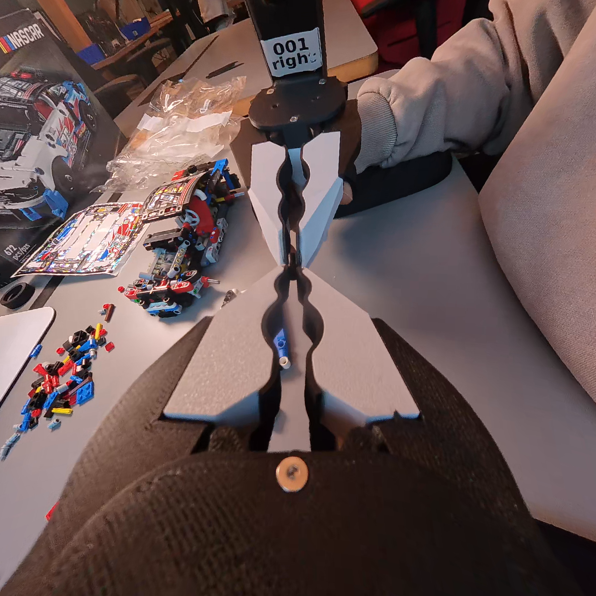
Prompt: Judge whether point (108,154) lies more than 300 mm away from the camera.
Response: Yep.

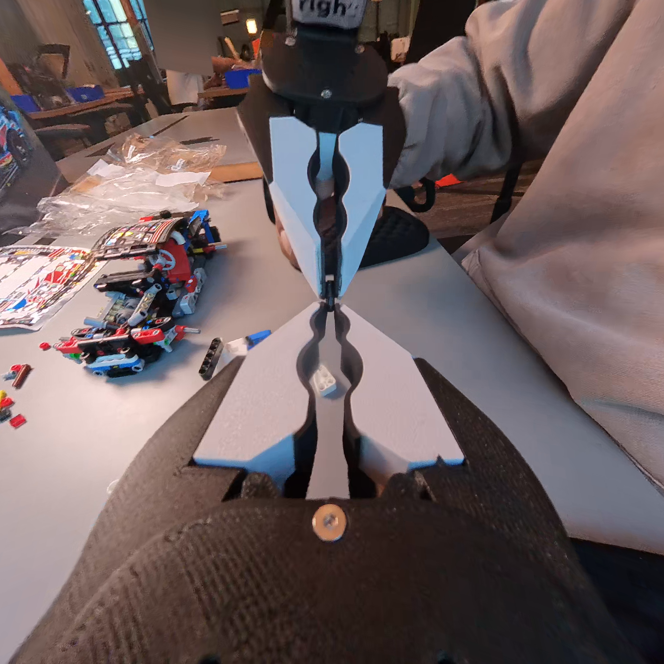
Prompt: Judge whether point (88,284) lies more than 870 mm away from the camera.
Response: Nope.

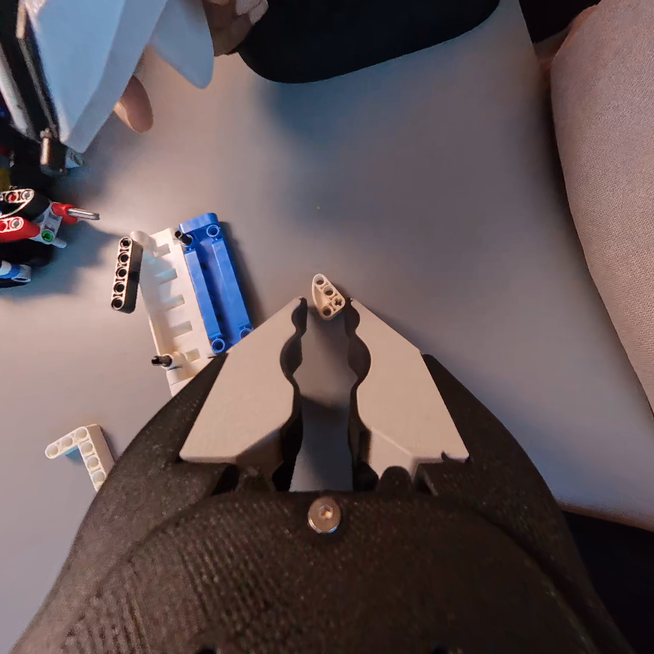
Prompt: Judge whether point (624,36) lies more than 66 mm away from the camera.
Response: Yep.

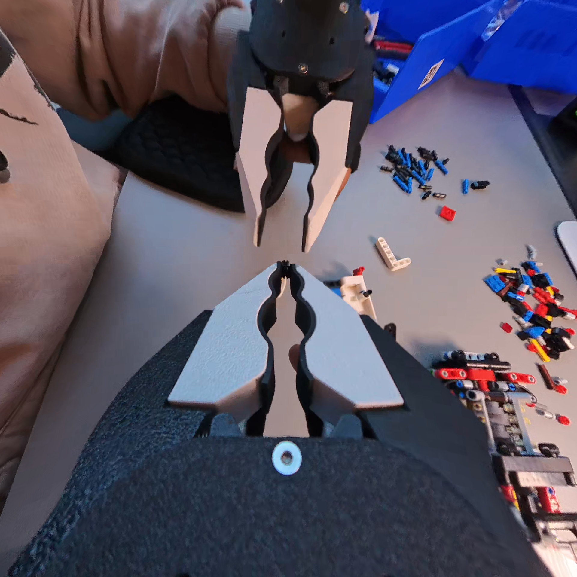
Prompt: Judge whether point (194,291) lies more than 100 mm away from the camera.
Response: Yep.

